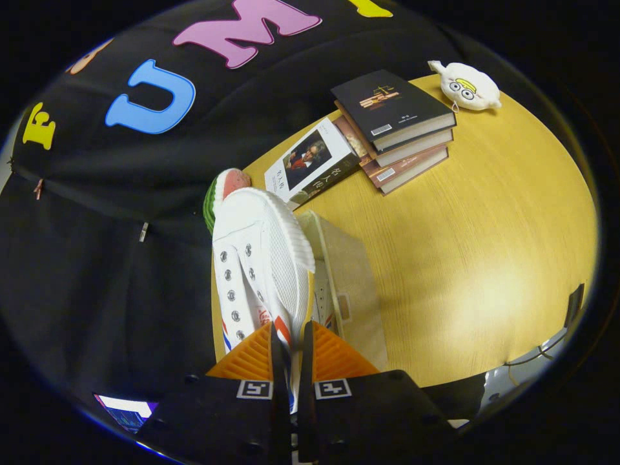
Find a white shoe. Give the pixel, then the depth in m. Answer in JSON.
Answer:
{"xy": [256, 258], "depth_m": 0.144}

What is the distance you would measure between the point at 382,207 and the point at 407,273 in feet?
0.506

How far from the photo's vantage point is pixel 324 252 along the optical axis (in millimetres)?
236

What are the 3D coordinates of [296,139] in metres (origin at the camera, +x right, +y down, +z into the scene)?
(-0.038, -0.357, 0.642)

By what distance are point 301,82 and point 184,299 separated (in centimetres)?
118.1

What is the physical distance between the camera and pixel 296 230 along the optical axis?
148 mm

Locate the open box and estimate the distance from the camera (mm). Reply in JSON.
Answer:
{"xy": [349, 283], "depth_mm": 257}

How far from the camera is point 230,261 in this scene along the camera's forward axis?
0.157m

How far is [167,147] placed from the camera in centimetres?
64.0

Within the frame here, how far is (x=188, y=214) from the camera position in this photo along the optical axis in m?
0.990

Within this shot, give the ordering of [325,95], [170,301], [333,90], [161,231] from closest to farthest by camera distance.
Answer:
1. [333,90]
2. [325,95]
3. [170,301]
4. [161,231]

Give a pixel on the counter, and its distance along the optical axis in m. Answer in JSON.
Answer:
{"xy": [475, 245], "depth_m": 0.271}

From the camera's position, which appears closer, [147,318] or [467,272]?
[467,272]

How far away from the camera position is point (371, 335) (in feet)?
0.859

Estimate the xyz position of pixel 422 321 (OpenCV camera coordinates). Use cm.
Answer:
(19.1, 16.6, 28.9)

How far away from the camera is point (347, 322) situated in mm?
211

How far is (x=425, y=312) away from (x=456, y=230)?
165mm

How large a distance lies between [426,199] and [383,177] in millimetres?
94

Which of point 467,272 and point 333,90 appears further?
point 333,90

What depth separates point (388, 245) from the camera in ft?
1.220
